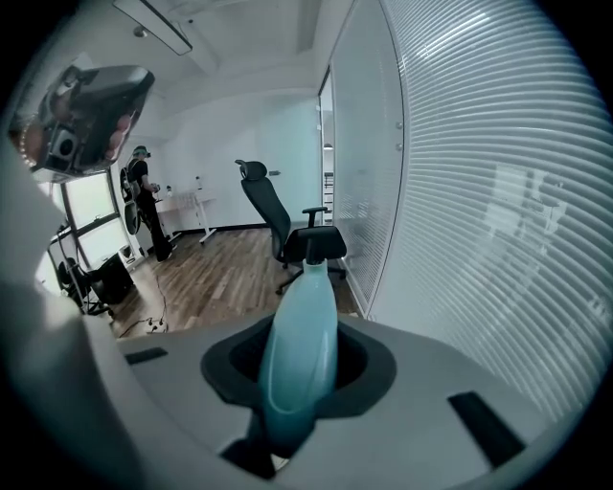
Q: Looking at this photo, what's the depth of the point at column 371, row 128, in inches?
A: 28.1 in
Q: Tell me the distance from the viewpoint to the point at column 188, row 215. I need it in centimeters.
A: 257.2 cm
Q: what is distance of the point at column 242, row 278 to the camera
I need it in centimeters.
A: 149.3 cm
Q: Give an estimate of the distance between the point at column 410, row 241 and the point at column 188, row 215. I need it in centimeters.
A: 366.3 cm
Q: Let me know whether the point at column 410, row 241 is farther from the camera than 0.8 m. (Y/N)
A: N
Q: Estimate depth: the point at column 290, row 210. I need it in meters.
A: 2.697 m
